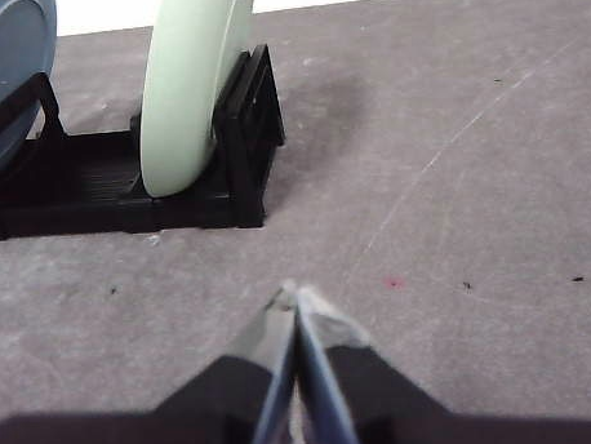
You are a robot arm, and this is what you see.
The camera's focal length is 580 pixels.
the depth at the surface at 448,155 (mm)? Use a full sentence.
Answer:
Seen from the camera, the surface at 448,155 lies at a depth of 399 mm.
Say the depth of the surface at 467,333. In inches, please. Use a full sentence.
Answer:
The z-distance from the camera to the surface at 467,333 is 10.8 in.
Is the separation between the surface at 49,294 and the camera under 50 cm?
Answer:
Yes.
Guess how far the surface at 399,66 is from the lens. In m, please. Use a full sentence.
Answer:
From where the picture was taken, the surface at 399,66 is about 0.536 m away.
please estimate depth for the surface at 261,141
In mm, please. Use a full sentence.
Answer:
The surface at 261,141 has a depth from the camera of 392 mm.
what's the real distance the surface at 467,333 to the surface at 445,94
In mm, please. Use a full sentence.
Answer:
Measured in 3D, the distance from the surface at 467,333 to the surface at 445,94 is 257 mm.
